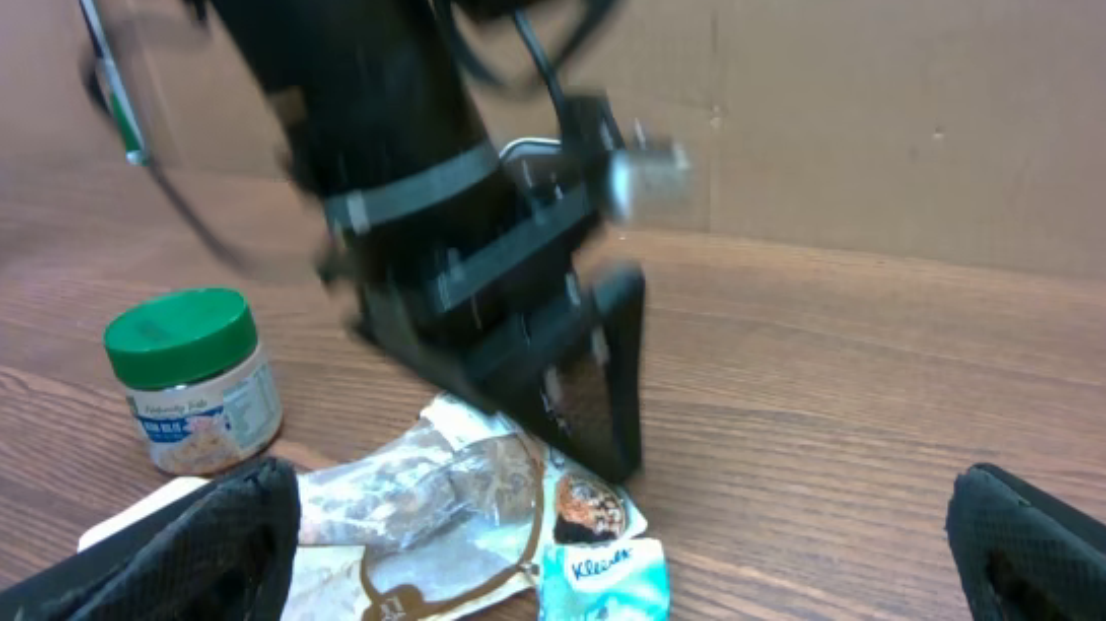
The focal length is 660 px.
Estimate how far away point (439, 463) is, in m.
0.320
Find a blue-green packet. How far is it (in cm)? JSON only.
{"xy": [601, 579], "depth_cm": 26.4}
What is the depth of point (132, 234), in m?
0.674
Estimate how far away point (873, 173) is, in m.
0.585
